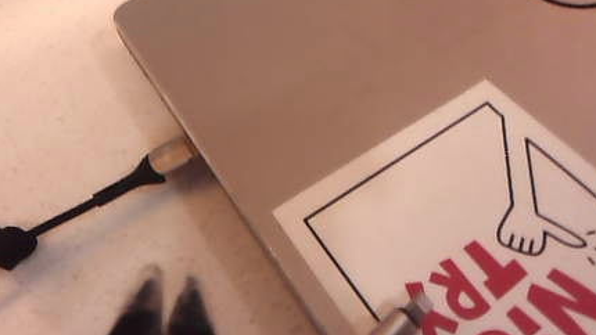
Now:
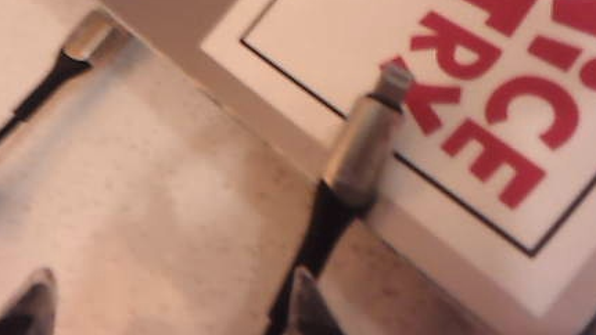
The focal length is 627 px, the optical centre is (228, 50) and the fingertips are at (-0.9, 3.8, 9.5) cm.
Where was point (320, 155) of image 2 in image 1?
out of view
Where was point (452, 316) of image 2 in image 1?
out of view
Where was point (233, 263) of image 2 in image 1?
out of view
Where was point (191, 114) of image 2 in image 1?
[235, 251]
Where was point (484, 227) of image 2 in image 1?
out of view
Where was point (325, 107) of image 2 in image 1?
[359, 298]
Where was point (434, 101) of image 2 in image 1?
[438, 326]
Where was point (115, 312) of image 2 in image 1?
out of view
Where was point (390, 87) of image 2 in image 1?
[418, 310]
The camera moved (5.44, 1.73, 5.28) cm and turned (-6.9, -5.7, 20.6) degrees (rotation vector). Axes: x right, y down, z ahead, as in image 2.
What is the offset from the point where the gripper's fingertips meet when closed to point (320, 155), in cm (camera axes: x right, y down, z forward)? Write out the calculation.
Same point in image 1: out of view, so can't triangulate
Depth ≈ 12.5 cm
Right of the camera = (x - centre x) × depth / focal length = (320 - 228) × 12.5 / 627 = 1.8 cm
Down from the camera = (y - centre y) × depth / focal length = (155 - 50) × 12.5 / 627 = 2.1 cm
From the fingertips = (right, down, depth) - fingertips = (1.8, 2.1, 12.5) - (-0.9, 3.8, 9.5) = (2.7, -1.7, 3.0) cm
If I closed now, would that point be between the fingertips? no
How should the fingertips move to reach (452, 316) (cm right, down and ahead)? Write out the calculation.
Same point in image 1: out of view, so can't triangulate
Depth ≈ 12.1 cm
Right of the camera = (x - centre x) × depth / focal length = (452 - 228) × 12.1 / 627 = 4.3 cm
Down from the camera = (y - centre y) × depth / focal length = (316 - 50) × 12.1 / 627 = 5.1 cm
From the fingertips = (right, down, depth) - fingertips = (4.3, 5.1, 12.1) - (-0.9, 3.8, 9.5) = (5.2, 1.3, 2.6) cm
If I closed now, would that point be between the fingertips? no
